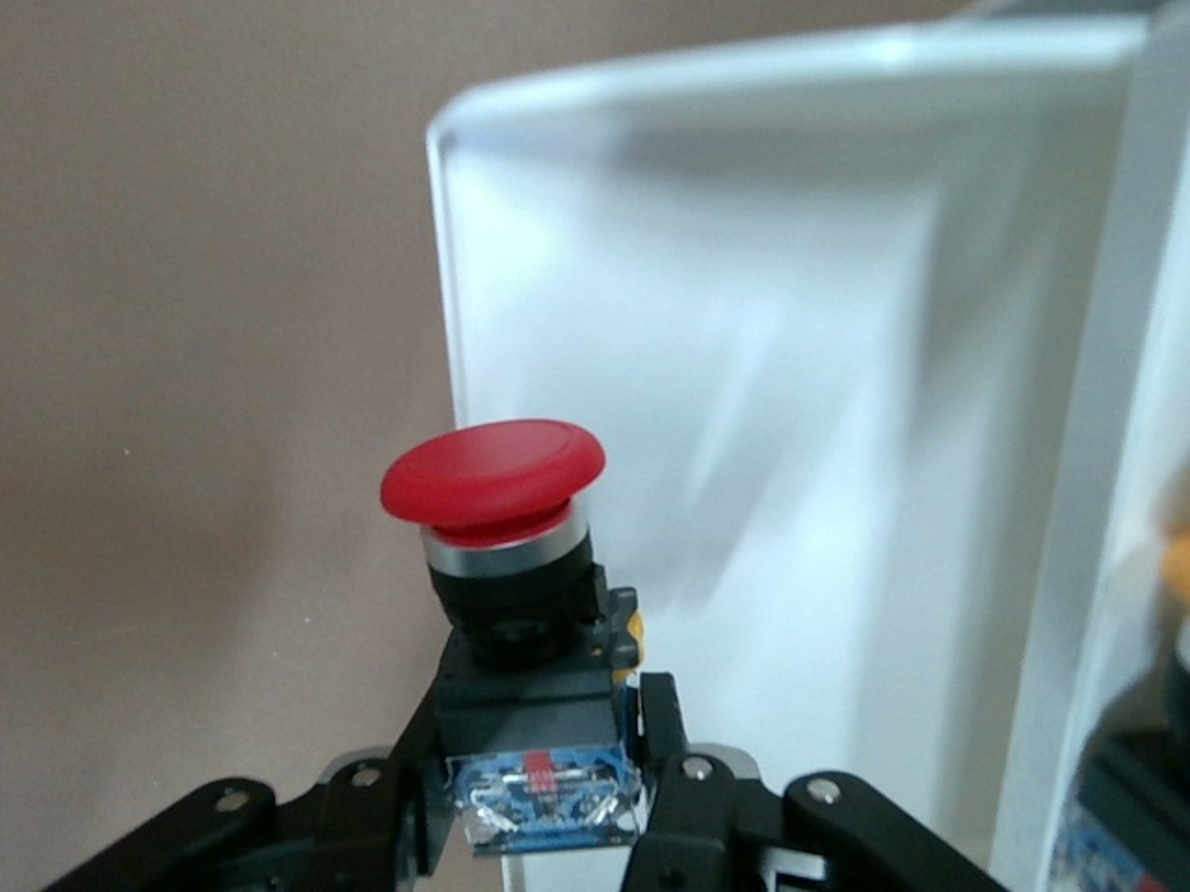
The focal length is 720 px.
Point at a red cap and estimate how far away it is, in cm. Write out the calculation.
Location: (489, 484)
Edges: (384, 506), (603, 462)
Apparent size = √((603 − 384)² + (506 − 462)²) = 223 px
True size ≈ 3.9 cm
Distance from the camera = focal length × true size ÷ apparent size = 720 × 3.9 ÷ 223 = 12.6 cm
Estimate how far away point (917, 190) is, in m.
0.181
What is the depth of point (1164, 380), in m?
0.149
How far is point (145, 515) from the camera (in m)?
0.319
